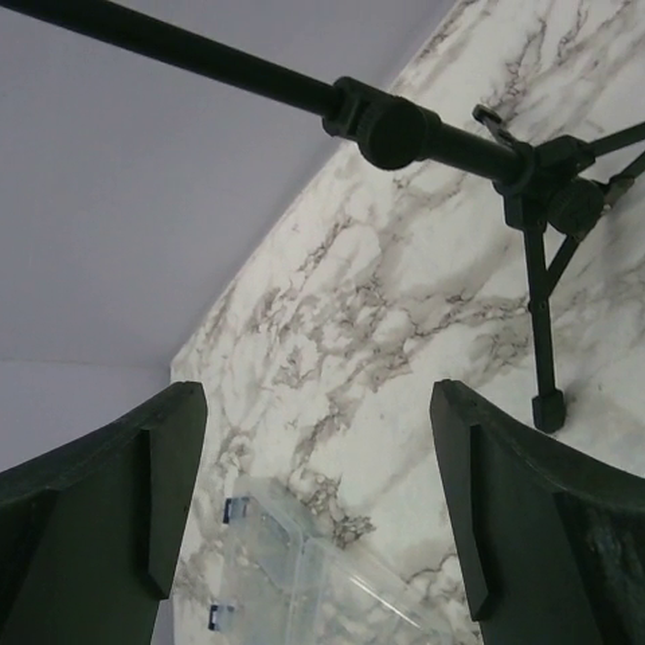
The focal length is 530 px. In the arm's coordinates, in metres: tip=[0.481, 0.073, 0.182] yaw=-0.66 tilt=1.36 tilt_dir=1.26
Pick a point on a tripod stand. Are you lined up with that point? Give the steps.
Tripod stand: at (397, 133)
Where the gripper would land if it went straight down: (644, 423)
Error right in the image ≈ 0.023 m (as if seen from straight overhead; perspective puts the point's pixel left of the landing spot)
Error up in the image ≈ 0.078 m
Image right, in the arm's axes = (cos(yaw), sin(yaw)) = (cos(-0.66), sin(-0.66)) = (0.790, -0.613)
Image up, in the arm's axes = (-sin(yaw), cos(yaw)) = (0.613, 0.790)
Move = error right × image right + error up × image up = 0.023 × (0.790, -0.613) + 0.078 × (0.613, 0.790) = (0.066, 0.048) m
New position = tip + move = (0.481, 0.073) + (0.066, 0.048) = (0.547, 0.121) m
Distance to move = √(0.066² + 0.048²) = 0.082 m
Lined up (within 0.02 m)? 0.082 ≥ 0.02, so no
